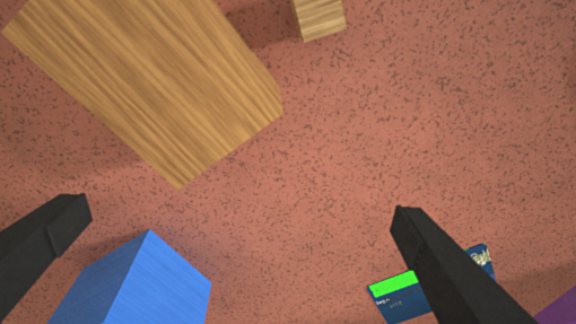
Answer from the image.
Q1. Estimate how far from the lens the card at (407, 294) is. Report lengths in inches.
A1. About 9.0 in.

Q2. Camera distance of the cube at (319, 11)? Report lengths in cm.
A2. About 11.5 cm.

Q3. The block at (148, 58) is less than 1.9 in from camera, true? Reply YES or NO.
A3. NO.

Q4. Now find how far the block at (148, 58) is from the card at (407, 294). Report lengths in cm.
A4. About 23.0 cm.

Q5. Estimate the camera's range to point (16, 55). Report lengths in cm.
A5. About 12.9 cm.

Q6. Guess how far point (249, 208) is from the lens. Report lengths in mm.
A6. About 180 mm.

